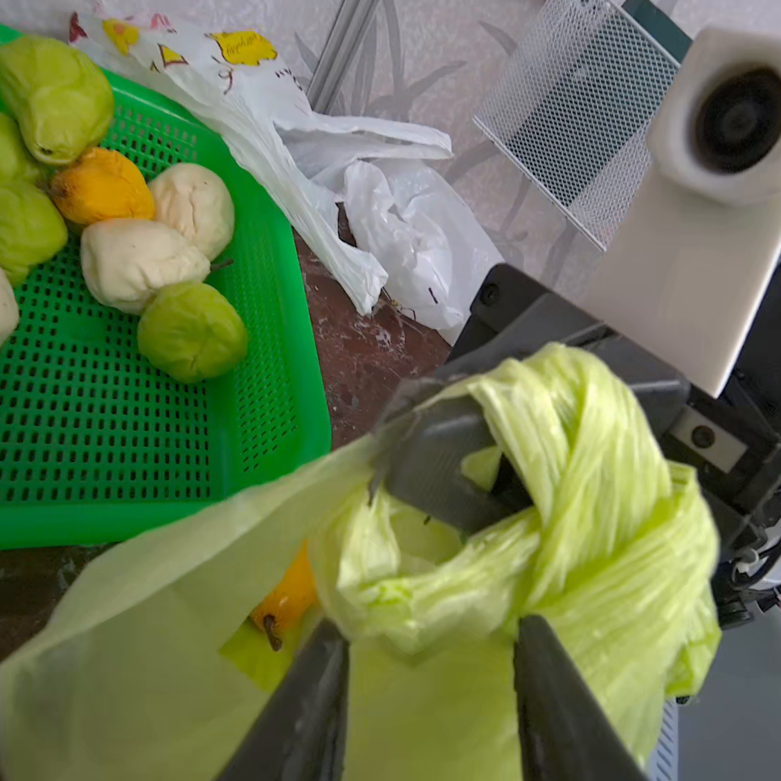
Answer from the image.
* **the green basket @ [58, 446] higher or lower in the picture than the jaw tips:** higher
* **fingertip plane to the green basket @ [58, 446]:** 18 cm
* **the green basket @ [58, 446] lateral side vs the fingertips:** left
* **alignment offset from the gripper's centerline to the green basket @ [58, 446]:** 23 cm left, then 8 cm down
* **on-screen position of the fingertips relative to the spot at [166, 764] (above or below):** above
